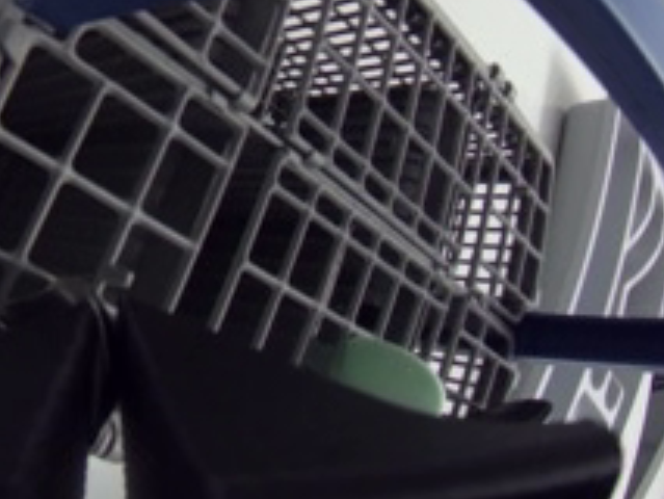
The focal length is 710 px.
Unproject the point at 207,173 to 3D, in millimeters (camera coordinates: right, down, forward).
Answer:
(-27, -16, 148)

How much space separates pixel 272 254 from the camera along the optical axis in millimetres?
173

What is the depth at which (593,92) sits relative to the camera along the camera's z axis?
0.67 metres

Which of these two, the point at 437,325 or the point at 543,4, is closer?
the point at 543,4

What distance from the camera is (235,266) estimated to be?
158mm

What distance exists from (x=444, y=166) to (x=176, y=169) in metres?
0.10

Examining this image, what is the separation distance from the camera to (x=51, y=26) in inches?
4.50

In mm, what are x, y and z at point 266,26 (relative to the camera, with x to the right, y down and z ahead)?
(-14, -51, 158)

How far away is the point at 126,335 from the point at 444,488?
0.06 meters

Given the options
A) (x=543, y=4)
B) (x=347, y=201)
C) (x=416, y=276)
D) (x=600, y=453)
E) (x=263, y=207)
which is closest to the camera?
(x=600, y=453)

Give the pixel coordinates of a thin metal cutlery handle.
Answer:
[120,288]

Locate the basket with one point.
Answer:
(169,160)

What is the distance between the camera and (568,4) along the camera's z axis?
0.08 meters

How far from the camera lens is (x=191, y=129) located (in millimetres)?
148

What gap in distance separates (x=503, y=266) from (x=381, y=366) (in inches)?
4.16

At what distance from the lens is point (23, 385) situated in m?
0.07

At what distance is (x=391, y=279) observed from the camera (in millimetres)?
202

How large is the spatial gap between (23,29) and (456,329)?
0.17 m

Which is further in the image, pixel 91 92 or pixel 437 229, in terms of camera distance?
pixel 437 229
